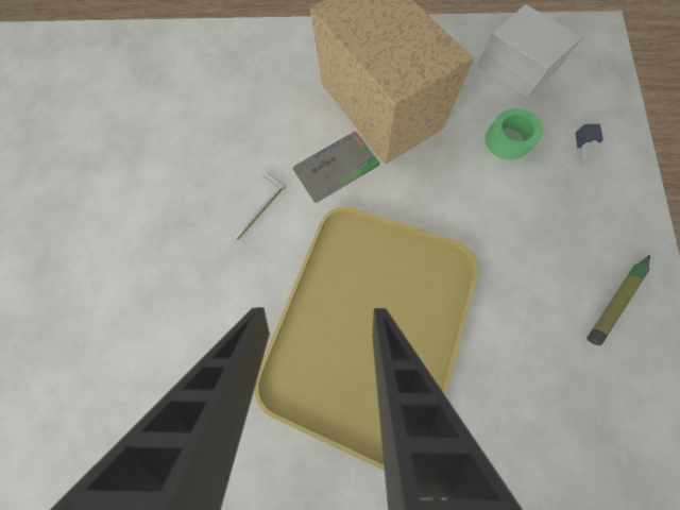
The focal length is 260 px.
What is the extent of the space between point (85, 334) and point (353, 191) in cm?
31.5

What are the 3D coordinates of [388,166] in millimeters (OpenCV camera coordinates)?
(54, -99, 291)

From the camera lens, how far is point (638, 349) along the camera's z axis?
0.751 feet

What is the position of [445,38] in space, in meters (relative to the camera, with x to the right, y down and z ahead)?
(0.090, -0.185, 0.223)

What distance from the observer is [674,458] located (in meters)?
0.208

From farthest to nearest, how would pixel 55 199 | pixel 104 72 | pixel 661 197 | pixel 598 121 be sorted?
1. pixel 104 72
2. pixel 55 199
3. pixel 598 121
4. pixel 661 197

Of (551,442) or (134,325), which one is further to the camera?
(134,325)

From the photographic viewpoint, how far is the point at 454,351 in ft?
0.754

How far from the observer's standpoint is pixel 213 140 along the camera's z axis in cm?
31.6

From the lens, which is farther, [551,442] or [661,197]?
[661,197]

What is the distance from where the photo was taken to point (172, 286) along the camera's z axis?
274 millimetres

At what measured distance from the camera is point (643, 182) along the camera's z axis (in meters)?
0.266

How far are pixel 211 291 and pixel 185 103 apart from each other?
0.248 meters

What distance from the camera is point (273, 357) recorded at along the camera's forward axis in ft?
0.808

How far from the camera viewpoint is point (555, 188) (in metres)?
0.271

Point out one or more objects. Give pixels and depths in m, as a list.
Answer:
- card [336, 166]: 0.294 m
- hex key [264, 205]: 0.284 m
- plug [590, 140]: 0.267 m
- box [389, 69]: 0.219 m
- tray [336, 324]: 0.250 m
- pen [618, 302]: 0.231 m

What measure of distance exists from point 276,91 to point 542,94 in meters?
0.313

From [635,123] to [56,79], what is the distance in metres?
0.721
